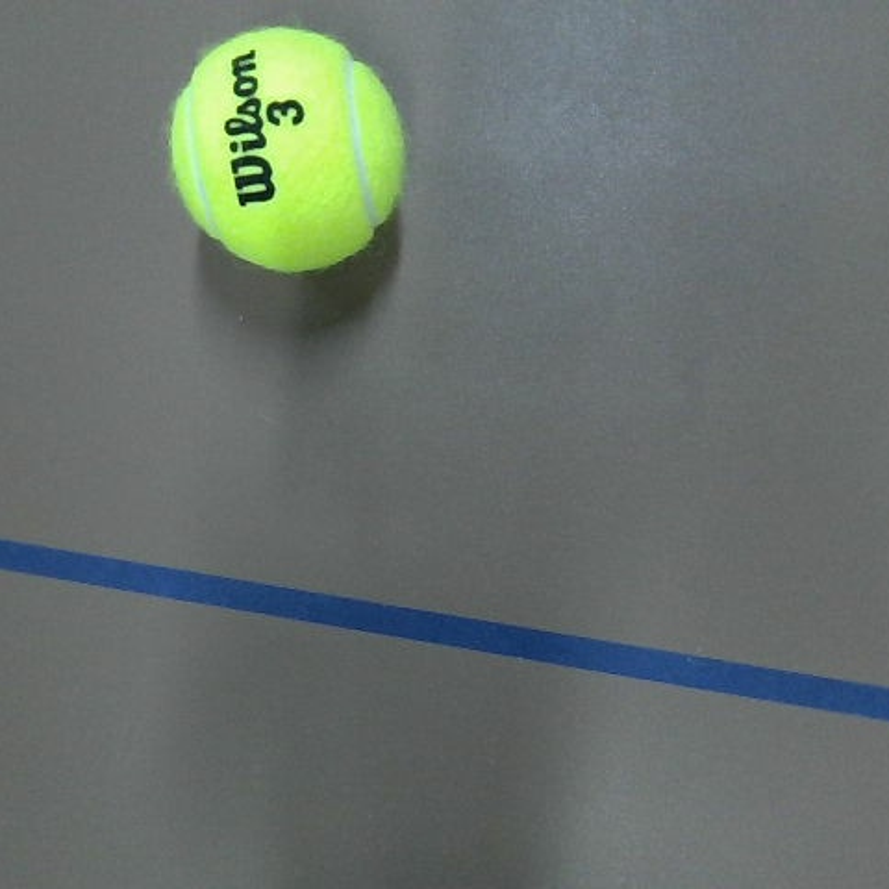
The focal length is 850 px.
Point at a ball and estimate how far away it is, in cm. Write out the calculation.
Location: (287, 143)
Endpoints: (171, 150), (402, 150)
Apparent size = 402 - 171 = 231 px
Physical size ~ 6.6 cm
Depth = focal length * physical size / apparent size = 850 * 6.6 / 231 = 24.3 cm
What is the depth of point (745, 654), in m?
0.272
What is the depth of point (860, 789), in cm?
26.7
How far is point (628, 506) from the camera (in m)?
0.278
